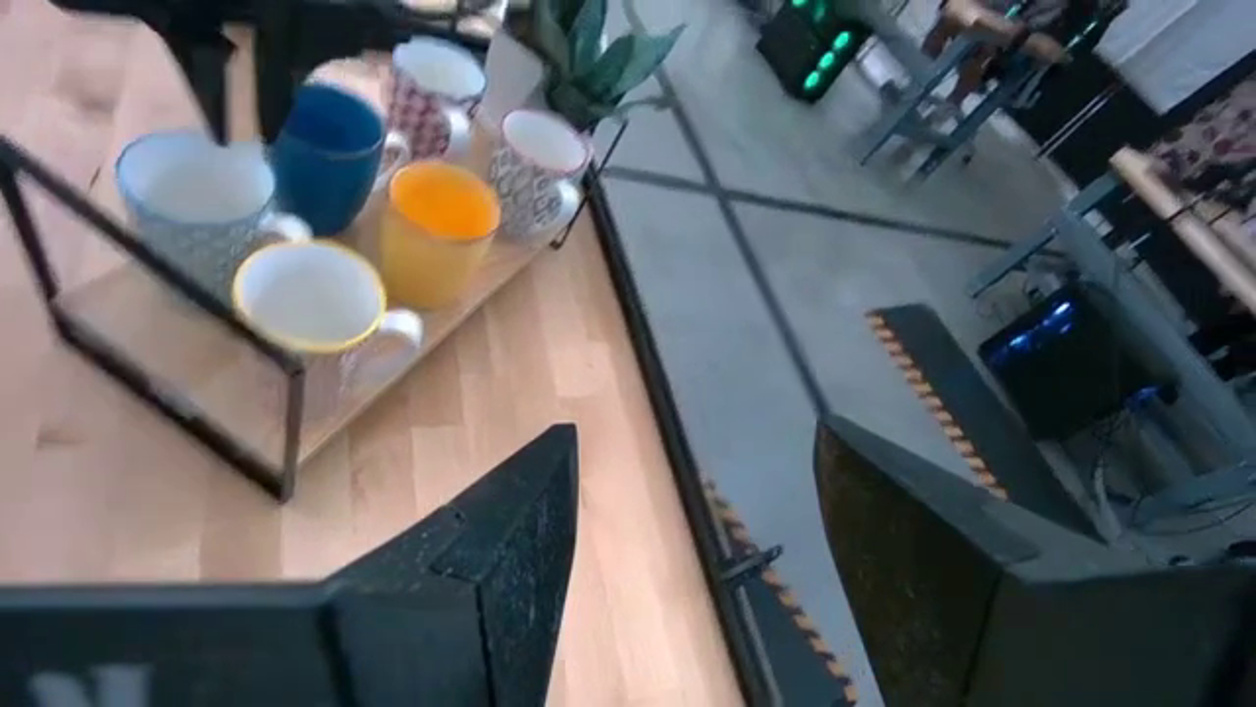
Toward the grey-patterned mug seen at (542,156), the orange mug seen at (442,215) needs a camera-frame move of 7.1 centimeters right, 6.4 centimeters up and 6.0 centimeters forward.
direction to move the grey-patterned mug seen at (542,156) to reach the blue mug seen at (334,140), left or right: left
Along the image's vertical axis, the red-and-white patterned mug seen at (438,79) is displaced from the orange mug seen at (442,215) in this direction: up.
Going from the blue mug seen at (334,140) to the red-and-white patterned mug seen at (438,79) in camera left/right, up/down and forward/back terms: 6.9 centimeters right, 6.9 centimeters up and 4.8 centimeters forward.
